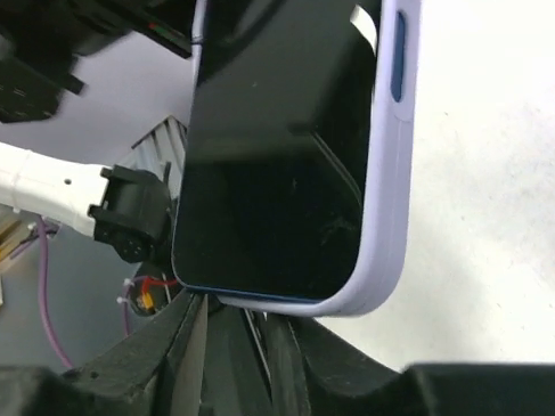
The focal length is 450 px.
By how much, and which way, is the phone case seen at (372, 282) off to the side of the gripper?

About 0.028 m to the right, I think.

